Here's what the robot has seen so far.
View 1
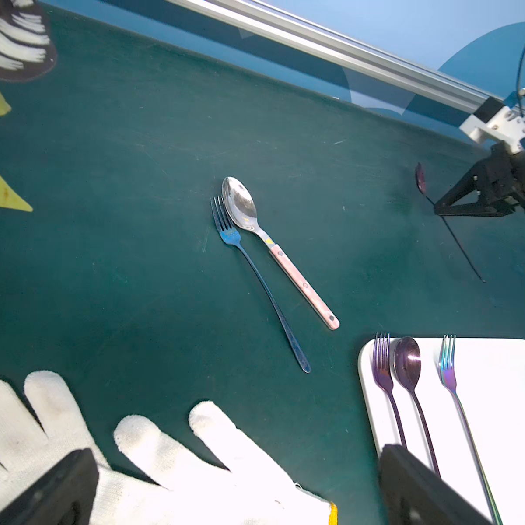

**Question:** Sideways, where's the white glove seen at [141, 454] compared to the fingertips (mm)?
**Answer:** left by 75

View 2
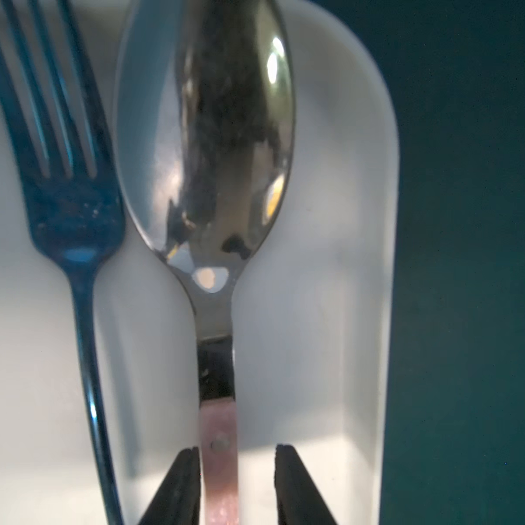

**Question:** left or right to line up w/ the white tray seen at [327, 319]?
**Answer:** right

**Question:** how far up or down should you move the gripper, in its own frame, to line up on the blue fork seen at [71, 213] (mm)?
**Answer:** up by 67

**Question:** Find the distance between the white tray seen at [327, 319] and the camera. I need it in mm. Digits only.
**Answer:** 102

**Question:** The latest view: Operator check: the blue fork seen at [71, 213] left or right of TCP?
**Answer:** left

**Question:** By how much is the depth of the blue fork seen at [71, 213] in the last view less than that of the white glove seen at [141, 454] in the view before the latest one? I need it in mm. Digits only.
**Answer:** 150

